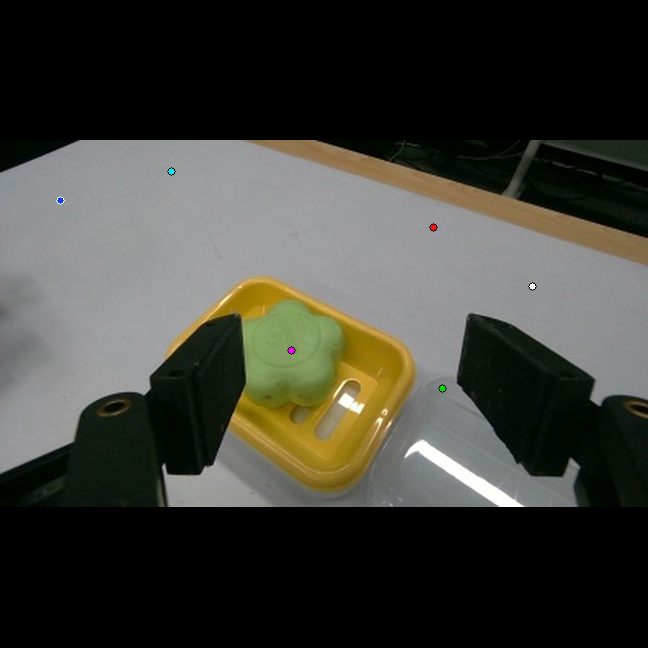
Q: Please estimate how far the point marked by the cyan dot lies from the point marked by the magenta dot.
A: Roughly 32.6 centimetres.
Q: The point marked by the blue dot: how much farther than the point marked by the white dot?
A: The point marked by the blue dot is 9.1 centimetres farther back.
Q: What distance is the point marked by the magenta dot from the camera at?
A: Around 17.9 centimetres.
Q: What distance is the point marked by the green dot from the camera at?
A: The camera is 21.1 centimetres from the point marked by the green dot.
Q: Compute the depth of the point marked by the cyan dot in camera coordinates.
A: Looks like 38.7 centimetres.
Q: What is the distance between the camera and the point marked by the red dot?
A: That's 31.3 centimetres.
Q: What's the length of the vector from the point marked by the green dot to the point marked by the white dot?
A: About 12.9 centimetres, straight-line.
